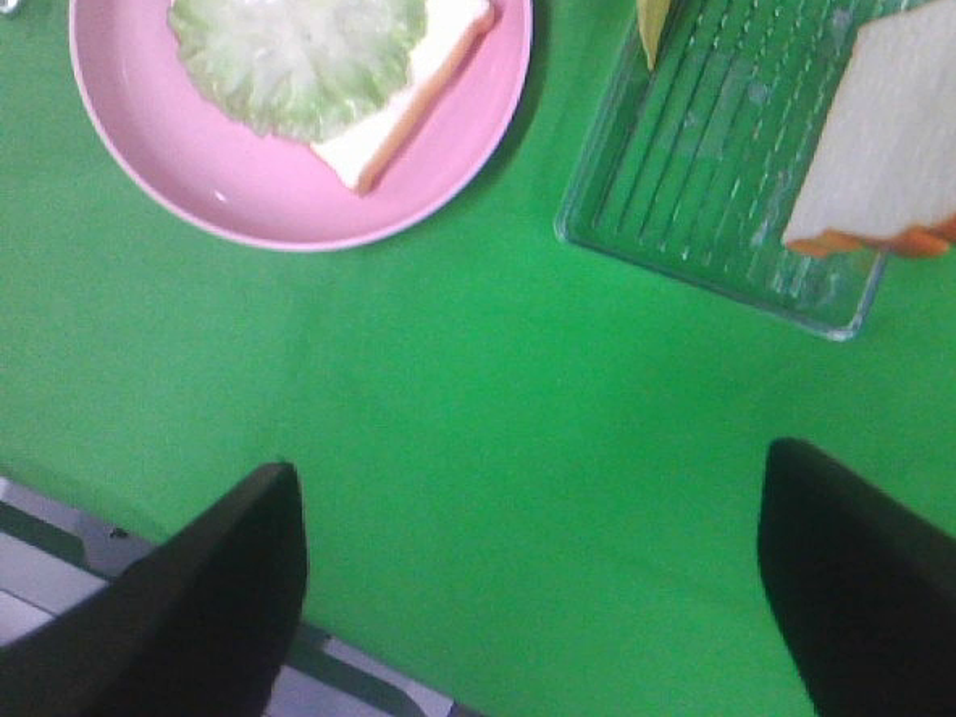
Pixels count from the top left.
- Which way should the camera turn, right or left, for the plate at (252, 191) to still be visible after whatever is at the centre of the current view has left the frame?
Options: left | right
- left
- Does moving the plate at (252, 191) to the image centre require increasing its x-coordinate?
Options: no | yes
- yes
